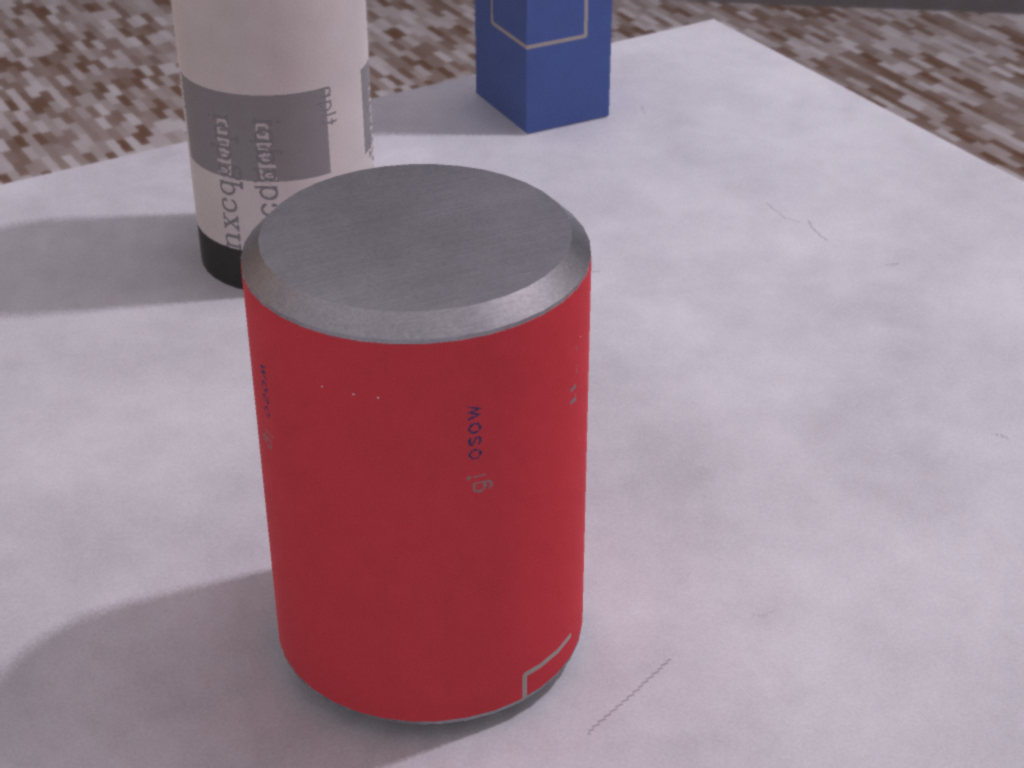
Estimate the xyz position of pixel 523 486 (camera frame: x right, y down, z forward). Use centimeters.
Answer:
(0.2, 2.2, 35.9)

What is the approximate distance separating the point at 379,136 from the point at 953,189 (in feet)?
0.712

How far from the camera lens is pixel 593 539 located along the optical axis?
44.9 centimetres

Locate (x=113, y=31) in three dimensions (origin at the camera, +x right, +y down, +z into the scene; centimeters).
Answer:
(-69.6, -61.6, 298.1)

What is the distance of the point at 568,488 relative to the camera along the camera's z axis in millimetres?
374

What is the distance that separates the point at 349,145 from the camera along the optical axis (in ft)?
1.780

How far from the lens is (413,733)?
0.389m

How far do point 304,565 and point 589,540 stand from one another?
3.92 inches

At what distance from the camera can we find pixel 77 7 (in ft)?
10.105

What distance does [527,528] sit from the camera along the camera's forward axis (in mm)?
366

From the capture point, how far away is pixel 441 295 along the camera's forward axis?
337 millimetres

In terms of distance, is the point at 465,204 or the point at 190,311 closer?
the point at 465,204

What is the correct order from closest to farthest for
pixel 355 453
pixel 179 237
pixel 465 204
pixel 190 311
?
pixel 355 453
pixel 465 204
pixel 190 311
pixel 179 237

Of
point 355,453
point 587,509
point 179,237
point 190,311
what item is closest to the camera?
point 355,453

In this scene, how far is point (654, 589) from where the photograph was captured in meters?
0.432

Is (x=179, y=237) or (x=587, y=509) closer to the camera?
(x=587, y=509)

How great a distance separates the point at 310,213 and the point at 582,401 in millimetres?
71

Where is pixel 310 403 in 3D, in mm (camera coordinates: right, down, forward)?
(-41, 4, 346)

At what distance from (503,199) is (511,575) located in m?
0.082

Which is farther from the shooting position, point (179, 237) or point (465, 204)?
point (179, 237)

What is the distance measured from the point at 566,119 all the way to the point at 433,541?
0.339 meters

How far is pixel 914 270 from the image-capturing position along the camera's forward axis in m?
0.570

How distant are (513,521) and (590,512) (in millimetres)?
99
